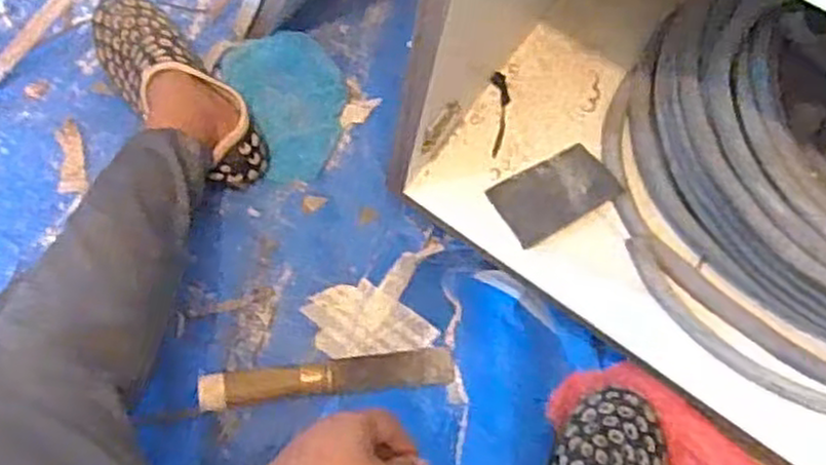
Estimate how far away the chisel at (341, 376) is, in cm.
73.8
